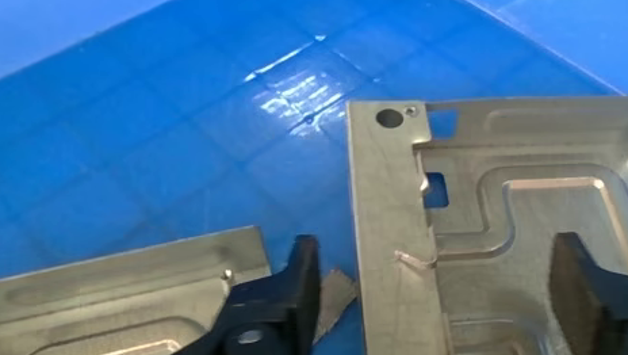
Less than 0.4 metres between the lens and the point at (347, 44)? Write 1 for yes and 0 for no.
1
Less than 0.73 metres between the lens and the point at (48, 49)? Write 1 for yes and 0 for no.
1
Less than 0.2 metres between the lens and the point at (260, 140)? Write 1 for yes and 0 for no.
0
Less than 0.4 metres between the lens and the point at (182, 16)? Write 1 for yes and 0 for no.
1
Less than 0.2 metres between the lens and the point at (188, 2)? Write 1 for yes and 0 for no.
0
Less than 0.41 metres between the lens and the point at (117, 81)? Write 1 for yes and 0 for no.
1
